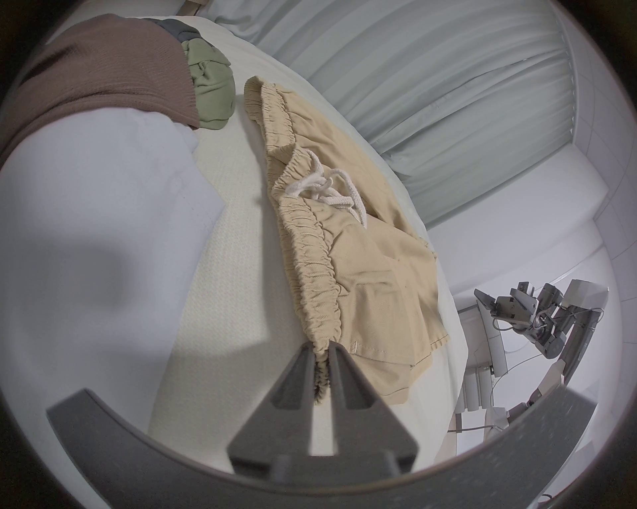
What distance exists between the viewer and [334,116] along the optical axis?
0.61 m

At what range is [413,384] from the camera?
17.4 centimetres

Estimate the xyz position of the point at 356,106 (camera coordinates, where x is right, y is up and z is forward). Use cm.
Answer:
(24.1, 93.2, 85.4)

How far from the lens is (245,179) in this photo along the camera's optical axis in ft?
0.40

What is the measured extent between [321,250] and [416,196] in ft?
6.08

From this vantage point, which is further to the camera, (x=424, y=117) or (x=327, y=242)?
(x=424, y=117)

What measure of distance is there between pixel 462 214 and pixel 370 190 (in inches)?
87.69

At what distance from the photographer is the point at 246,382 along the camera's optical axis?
2.70 inches

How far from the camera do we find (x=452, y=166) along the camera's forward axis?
1197mm

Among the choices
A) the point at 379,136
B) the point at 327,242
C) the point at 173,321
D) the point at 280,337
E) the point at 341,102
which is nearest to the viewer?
the point at 173,321

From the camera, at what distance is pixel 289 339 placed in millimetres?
95

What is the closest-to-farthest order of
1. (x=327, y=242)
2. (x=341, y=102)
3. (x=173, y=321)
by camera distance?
(x=173, y=321) < (x=327, y=242) < (x=341, y=102)

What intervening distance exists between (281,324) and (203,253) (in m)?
0.06

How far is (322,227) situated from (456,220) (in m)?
2.31

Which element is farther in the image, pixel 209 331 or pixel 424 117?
pixel 424 117

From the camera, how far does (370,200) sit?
7.62 inches

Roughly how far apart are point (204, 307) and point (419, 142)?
1555 mm

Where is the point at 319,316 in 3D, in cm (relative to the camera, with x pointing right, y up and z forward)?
(0.1, -3.4, 9.1)

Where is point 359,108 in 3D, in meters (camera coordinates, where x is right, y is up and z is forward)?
(0.261, 0.936, 0.876)

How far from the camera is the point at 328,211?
0.417 feet

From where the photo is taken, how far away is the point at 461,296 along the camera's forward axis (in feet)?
6.15

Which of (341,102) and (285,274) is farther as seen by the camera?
(341,102)

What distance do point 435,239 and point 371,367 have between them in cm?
226.8
